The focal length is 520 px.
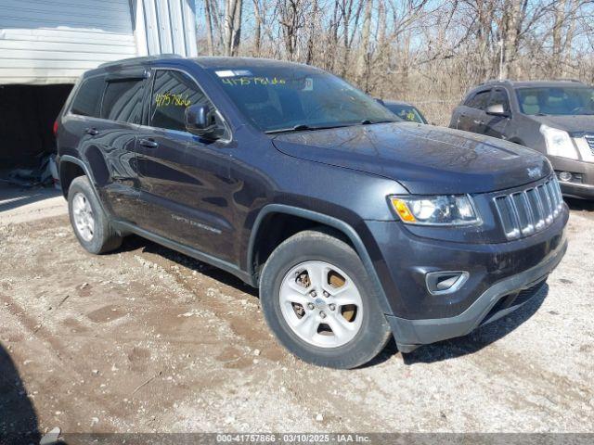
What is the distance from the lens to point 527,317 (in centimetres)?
384

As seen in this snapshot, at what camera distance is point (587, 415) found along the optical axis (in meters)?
2.74

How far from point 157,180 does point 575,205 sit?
5.74 meters

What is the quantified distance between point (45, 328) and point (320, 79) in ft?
9.58

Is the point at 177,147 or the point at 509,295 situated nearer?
the point at 509,295

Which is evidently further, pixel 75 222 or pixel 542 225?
pixel 75 222

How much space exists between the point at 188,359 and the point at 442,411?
5.20 feet

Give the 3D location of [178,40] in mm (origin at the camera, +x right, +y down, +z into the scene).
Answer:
(-2206, -3400, 9742)

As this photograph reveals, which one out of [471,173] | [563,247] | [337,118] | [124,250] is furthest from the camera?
[124,250]

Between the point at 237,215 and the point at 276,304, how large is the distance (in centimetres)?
63

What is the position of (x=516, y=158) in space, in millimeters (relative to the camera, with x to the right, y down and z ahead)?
(1325, -384, 3154)

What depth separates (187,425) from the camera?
2725 millimetres

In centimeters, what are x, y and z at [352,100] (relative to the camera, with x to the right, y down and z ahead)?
(46, -101, 432)

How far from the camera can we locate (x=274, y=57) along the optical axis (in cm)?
1420

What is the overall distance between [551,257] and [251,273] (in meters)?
1.86

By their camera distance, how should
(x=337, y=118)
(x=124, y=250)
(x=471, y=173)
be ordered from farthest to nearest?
1. (x=124, y=250)
2. (x=337, y=118)
3. (x=471, y=173)

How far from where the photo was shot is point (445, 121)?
1402 cm

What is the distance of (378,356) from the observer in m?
3.33

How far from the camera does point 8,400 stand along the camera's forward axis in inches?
118

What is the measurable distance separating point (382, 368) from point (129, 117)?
9.71 ft

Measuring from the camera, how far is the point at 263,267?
346 cm

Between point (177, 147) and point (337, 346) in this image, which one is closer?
point (337, 346)

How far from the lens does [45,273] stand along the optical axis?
5.02 meters
